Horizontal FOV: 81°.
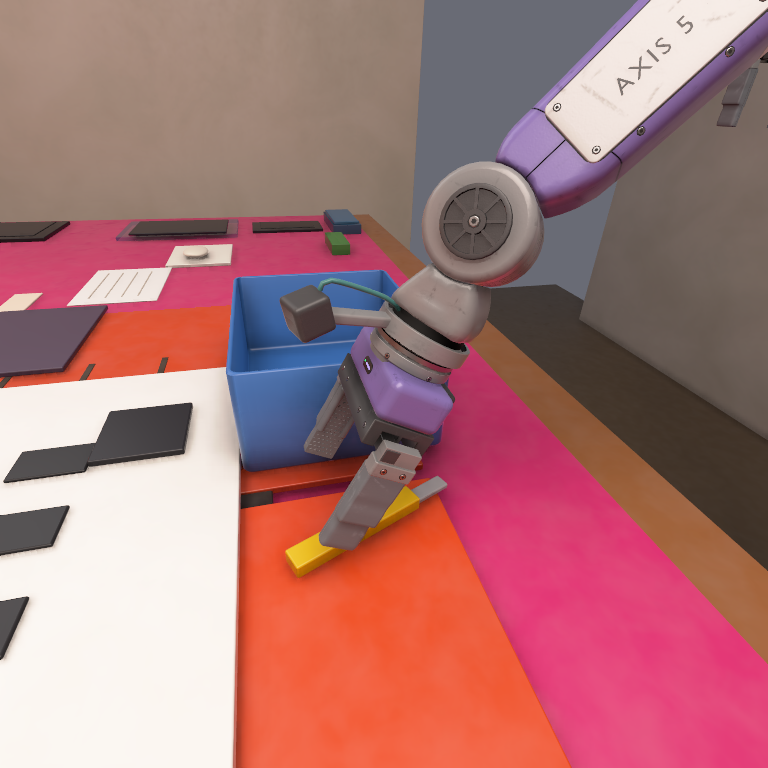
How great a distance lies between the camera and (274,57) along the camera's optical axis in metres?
1.635

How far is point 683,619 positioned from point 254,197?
76.76 inches

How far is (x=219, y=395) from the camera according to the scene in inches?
22.06

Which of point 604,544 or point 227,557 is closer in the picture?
point 227,557

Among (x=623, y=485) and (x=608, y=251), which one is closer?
(x=623, y=485)

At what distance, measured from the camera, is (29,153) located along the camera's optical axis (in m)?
1.600

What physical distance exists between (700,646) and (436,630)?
0.201m

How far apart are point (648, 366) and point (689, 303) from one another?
385 mm

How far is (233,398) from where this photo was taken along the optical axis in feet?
1.351

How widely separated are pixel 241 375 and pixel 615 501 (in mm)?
394

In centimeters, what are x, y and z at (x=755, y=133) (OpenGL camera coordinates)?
(147.0, 99.1, -175.9)

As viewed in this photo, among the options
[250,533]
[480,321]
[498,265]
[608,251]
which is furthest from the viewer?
[608,251]

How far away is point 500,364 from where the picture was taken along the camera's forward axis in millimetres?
705

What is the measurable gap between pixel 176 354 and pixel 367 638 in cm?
52.0

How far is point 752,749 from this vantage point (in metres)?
0.281

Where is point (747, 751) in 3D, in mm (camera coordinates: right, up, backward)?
(229, -232, -280)

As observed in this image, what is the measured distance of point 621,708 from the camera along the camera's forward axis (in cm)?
29.9

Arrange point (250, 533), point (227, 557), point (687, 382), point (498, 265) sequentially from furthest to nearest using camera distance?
point (687, 382) > point (250, 533) > point (227, 557) > point (498, 265)

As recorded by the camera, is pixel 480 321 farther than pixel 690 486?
No

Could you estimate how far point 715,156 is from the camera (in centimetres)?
192.1

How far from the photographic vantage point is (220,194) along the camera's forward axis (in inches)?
71.64

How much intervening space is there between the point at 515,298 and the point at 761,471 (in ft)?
6.045

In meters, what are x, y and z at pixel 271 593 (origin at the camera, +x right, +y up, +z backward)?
(-0.088, -0.164, -0.348)
